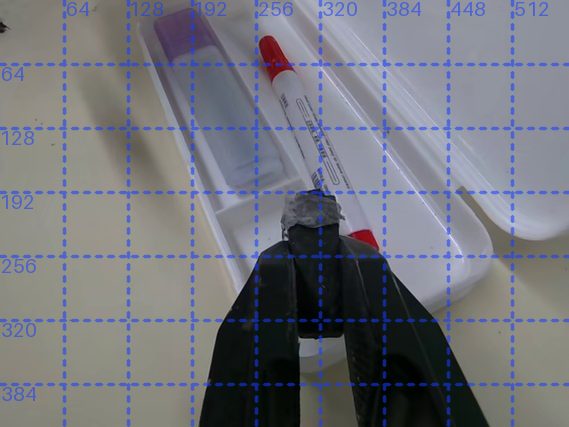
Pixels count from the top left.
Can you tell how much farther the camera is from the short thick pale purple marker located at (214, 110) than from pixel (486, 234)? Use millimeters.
33 mm.
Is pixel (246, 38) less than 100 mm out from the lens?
Nope.
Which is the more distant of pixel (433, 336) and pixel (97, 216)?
Pixel (97, 216).
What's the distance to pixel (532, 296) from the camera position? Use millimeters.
135 mm.
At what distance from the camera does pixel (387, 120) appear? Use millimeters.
165 mm.
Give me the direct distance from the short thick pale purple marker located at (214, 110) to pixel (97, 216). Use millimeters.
75 mm.
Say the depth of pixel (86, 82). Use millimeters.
203 mm.
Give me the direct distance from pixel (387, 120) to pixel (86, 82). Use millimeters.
171 mm.
